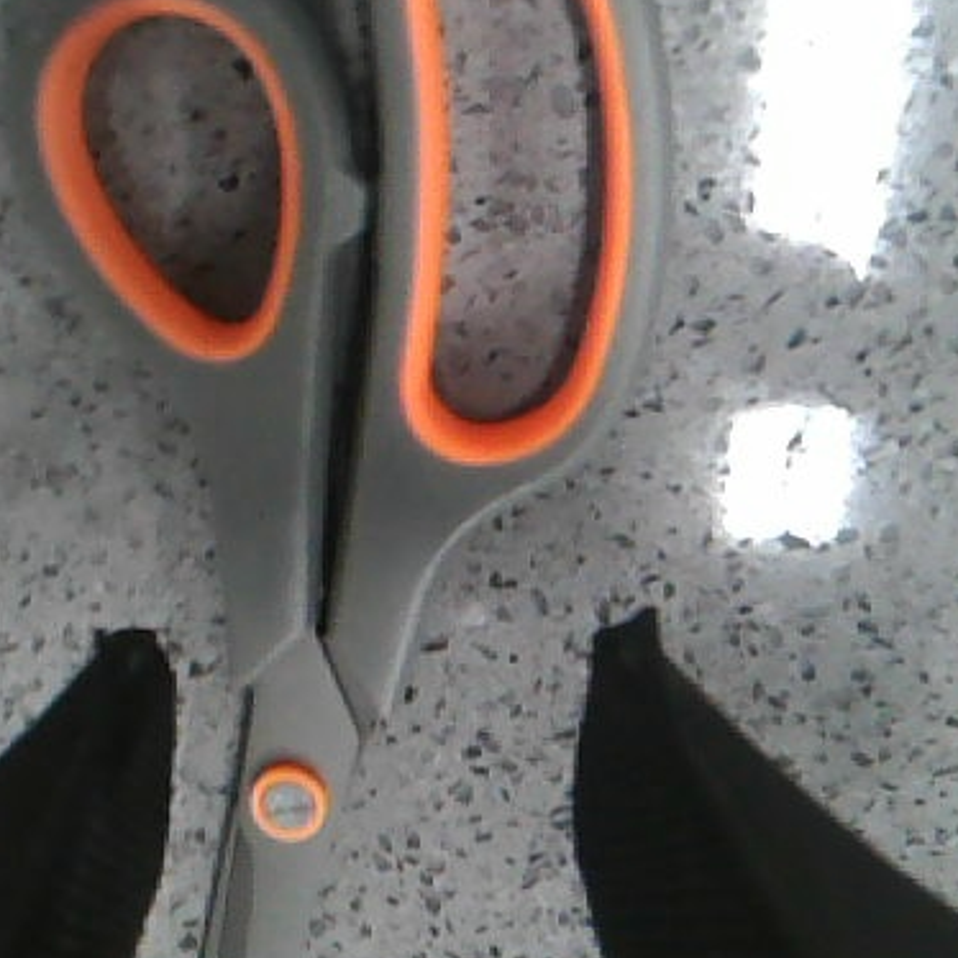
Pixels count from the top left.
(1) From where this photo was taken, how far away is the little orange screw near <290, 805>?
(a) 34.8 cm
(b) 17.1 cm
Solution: (b)
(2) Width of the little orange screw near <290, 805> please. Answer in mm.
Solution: 11 mm
